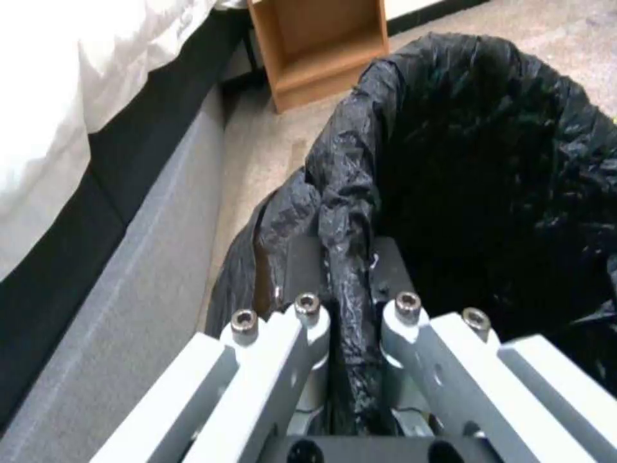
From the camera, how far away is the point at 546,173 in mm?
181

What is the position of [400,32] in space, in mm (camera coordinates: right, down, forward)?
(367, -589, 1239)

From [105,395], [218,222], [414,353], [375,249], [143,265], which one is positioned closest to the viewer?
[414,353]

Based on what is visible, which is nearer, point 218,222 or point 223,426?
point 223,426

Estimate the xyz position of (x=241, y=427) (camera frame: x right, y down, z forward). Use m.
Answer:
(-0.013, 0.029, 0.062)

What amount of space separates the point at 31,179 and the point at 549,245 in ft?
1.383

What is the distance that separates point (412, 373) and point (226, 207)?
770 millimetres

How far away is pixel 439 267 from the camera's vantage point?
0.215 meters

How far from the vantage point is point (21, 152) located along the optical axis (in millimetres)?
278

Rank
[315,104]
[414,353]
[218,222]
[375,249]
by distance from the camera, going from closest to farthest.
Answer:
1. [414,353]
2. [375,249]
3. [218,222]
4. [315,104]

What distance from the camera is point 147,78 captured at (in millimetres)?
521

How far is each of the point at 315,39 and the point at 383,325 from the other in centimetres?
125.8

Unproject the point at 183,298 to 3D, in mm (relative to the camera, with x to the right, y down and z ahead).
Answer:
(-219, 91, 552)

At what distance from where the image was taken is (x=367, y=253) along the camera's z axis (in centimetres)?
11.0

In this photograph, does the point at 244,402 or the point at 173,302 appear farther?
the point at 173,302

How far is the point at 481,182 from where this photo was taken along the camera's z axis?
0.623 ft

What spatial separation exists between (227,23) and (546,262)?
3.399 feet

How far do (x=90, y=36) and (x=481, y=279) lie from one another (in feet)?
1.478

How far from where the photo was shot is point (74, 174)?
0.357 meters

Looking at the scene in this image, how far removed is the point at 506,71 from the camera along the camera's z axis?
0.161 metres

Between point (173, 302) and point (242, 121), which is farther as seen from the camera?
point (242, 121)

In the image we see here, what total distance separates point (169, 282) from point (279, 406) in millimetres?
504

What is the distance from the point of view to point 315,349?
0.091 m
